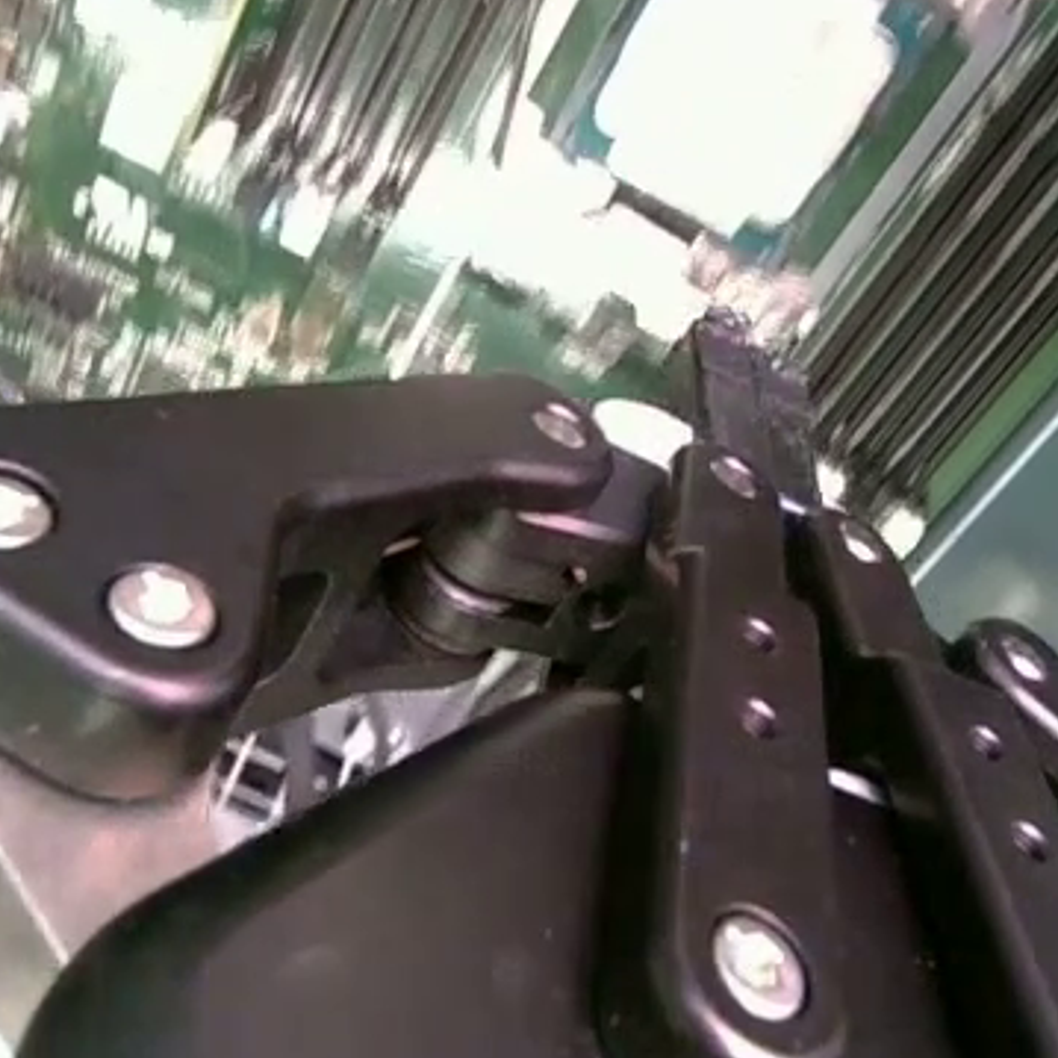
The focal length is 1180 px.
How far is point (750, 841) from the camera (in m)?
0.070
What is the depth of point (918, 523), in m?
0.248
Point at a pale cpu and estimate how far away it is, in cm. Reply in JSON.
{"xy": [750, 66], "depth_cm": 20.8}
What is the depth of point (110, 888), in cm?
6.5
